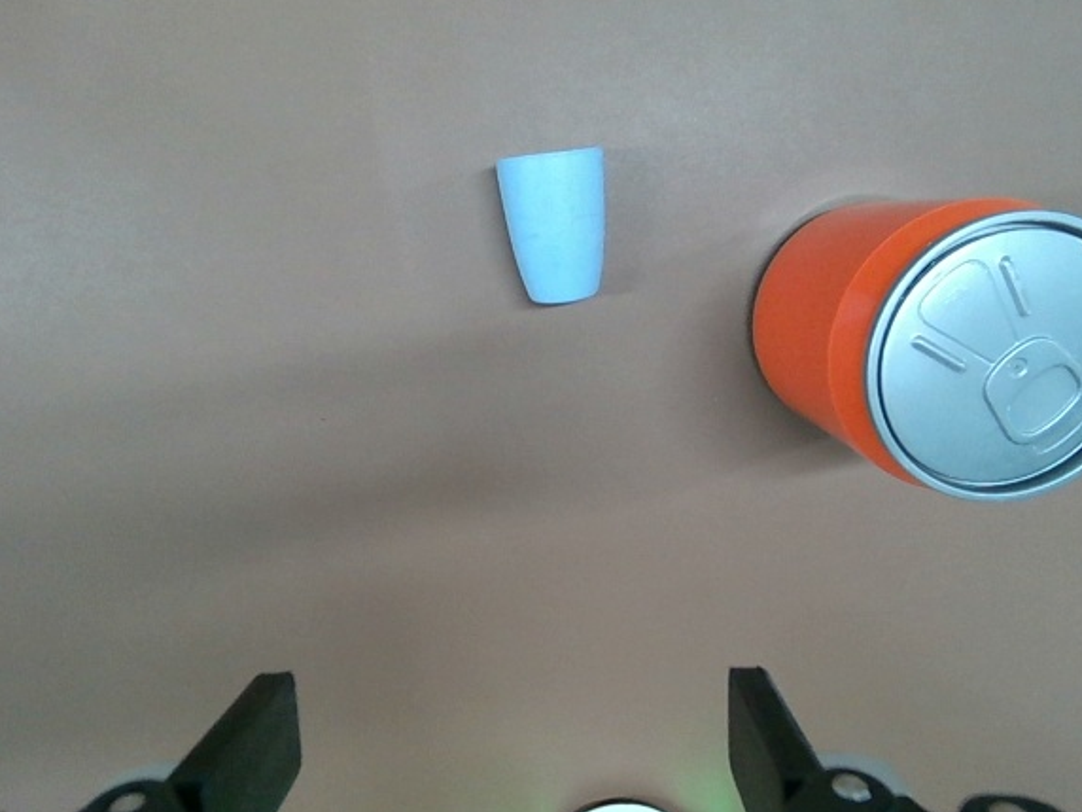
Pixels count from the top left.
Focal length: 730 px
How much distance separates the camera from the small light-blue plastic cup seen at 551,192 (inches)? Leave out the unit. 19.7
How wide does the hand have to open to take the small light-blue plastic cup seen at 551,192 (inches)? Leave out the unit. 2.7
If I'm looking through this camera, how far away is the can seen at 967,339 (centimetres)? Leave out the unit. 39.7
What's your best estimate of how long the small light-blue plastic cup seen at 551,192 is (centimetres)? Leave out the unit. 10.8
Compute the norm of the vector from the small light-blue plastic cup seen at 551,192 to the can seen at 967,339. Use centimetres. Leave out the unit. 27.4
